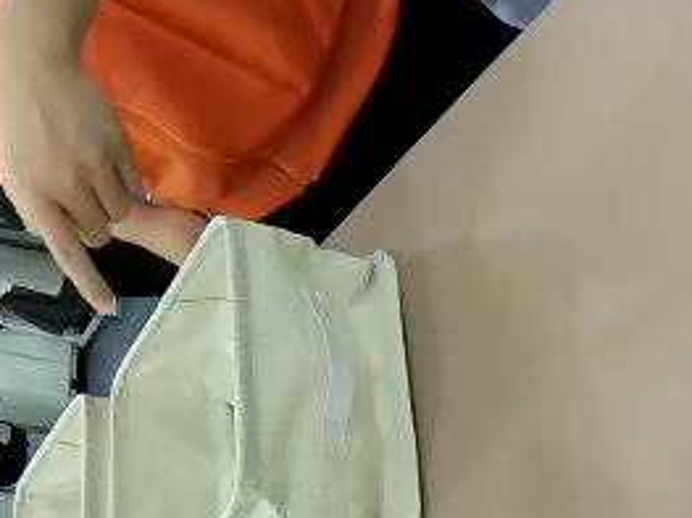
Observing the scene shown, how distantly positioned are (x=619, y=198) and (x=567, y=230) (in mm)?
41

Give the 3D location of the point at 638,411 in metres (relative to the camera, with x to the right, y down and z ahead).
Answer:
(0.147, 0.074, 0.458)

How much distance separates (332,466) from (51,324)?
12.304ft

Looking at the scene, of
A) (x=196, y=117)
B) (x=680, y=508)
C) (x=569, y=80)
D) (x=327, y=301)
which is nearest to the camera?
(x=680, y=508)

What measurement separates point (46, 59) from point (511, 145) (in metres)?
0.288

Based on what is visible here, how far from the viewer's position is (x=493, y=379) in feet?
1.840

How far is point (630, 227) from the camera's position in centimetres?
49.2

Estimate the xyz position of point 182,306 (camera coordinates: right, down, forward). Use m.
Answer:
(-0.128, 0.036, 0.742)

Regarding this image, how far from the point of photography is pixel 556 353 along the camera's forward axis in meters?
0.521

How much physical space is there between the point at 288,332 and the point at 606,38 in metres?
0.267

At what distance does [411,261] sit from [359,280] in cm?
4.0

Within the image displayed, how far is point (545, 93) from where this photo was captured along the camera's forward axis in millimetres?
576

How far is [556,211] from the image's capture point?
1.793 feet

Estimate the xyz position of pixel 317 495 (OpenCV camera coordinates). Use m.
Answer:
(-0.017, 0.141, 0.557)

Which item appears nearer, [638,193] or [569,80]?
[638,193]

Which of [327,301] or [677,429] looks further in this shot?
[327,301]

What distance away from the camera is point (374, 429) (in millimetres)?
608

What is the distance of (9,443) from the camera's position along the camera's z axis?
2.715 meters

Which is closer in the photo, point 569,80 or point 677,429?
point 677,429

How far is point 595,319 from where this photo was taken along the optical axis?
49.9 centimetres

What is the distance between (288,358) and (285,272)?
0.070 m

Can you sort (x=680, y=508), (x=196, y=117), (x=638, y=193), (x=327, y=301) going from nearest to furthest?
(x=680, y=508), (x=638, y=193), (x=327, y=301), (x=196, y=117)

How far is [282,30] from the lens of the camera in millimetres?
748
